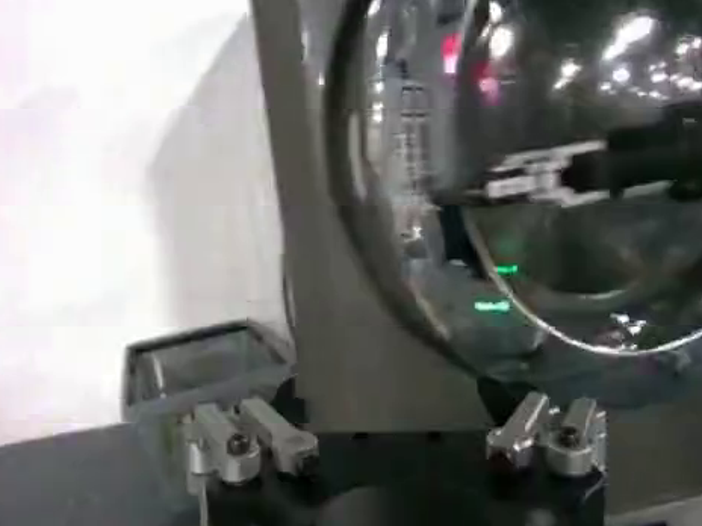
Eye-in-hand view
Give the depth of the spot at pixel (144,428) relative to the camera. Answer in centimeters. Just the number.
78.6
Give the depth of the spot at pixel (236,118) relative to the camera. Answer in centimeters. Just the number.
110.7
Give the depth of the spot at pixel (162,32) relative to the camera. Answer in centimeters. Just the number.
103.1
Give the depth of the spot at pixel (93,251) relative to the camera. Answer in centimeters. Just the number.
107.2
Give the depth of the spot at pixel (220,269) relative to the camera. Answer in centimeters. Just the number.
115.6
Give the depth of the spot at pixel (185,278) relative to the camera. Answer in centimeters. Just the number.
113.8
